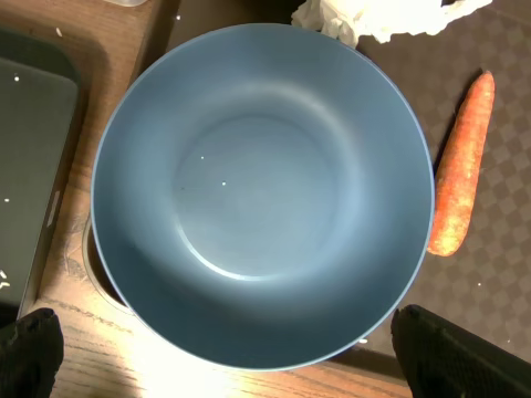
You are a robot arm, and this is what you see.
### I need the width of the dark bowl.
0.198 m

### Longest side of the carrot — how long?
0.128 m

